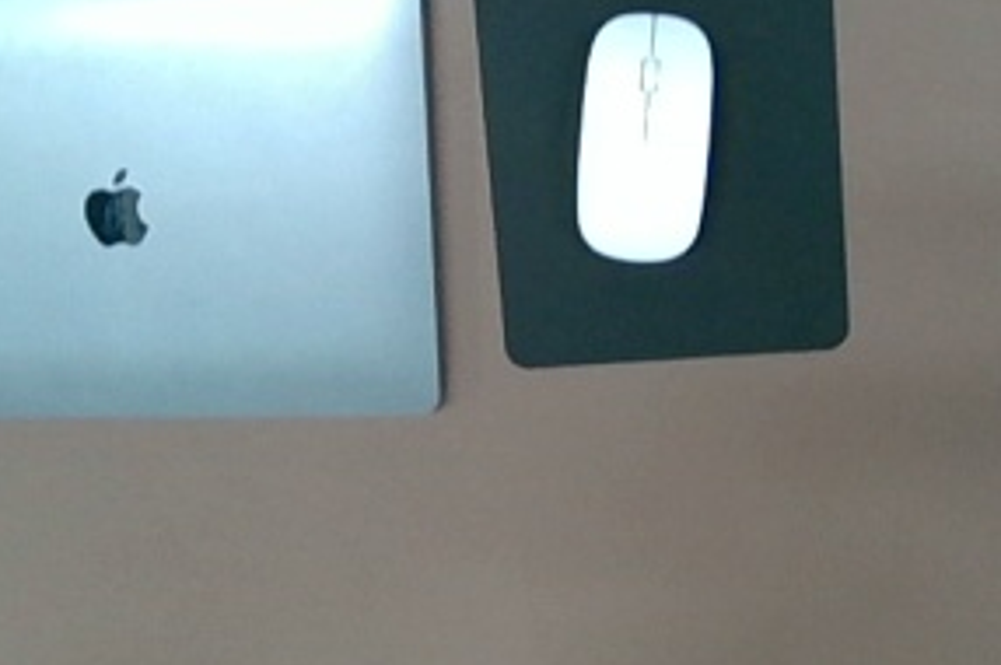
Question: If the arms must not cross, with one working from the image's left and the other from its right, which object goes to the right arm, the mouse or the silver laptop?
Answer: The mouse

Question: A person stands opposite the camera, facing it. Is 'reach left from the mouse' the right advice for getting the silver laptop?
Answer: No

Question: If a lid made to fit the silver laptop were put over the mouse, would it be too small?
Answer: No

